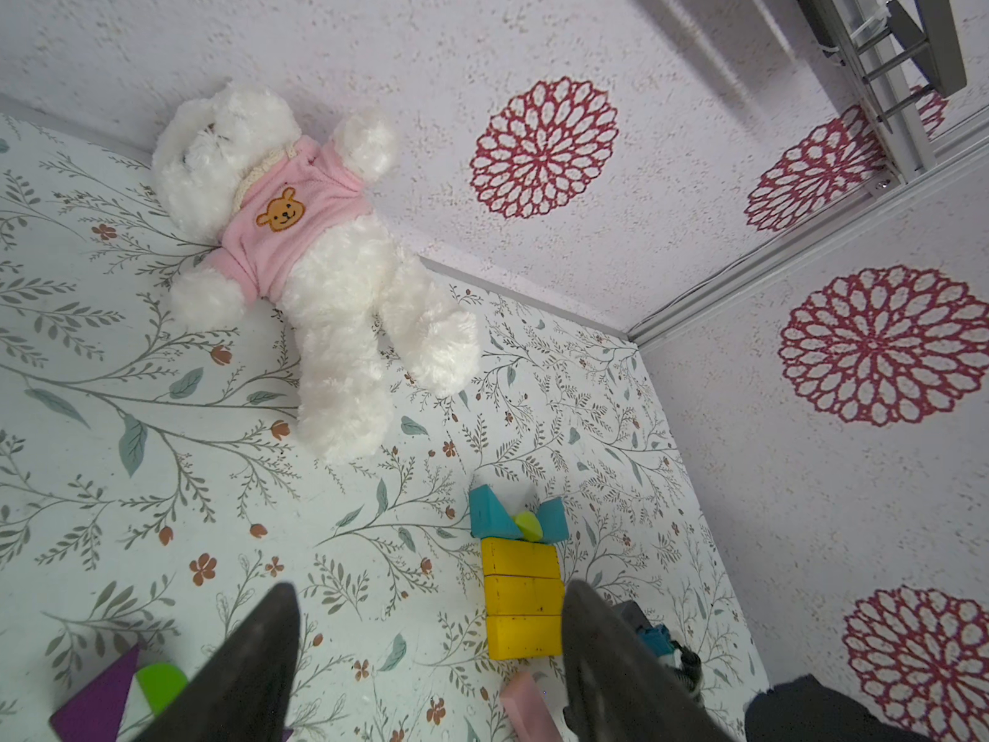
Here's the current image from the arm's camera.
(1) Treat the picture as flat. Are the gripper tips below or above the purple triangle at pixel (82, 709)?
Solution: Above.
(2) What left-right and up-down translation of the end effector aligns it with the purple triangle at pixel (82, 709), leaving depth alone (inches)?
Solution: 6.9 inches left, then 5.8 inches down.
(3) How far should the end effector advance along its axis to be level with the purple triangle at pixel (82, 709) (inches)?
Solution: 1.9 inches.
